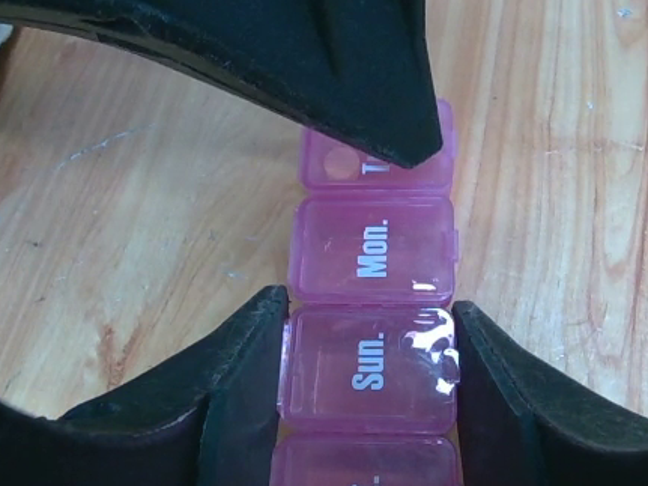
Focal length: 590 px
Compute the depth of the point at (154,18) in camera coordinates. 3.4 in.
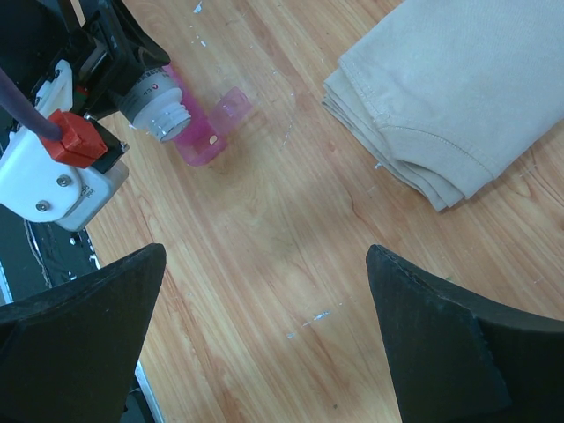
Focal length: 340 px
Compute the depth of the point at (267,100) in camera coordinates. 12.7 in.
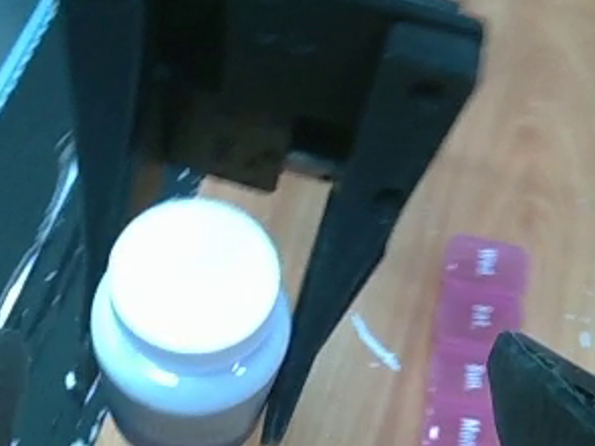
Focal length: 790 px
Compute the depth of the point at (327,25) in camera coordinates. 7.3 in.
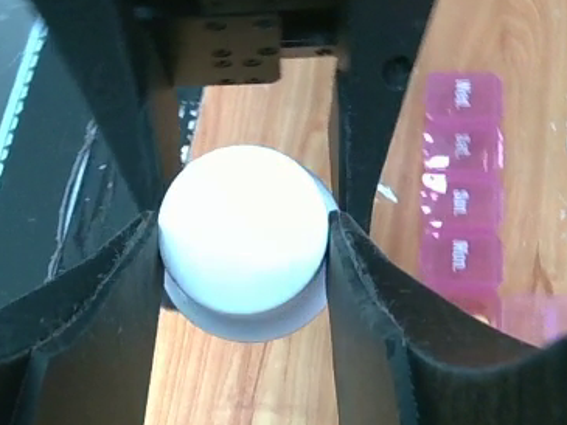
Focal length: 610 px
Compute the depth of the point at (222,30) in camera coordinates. 6.9 in.
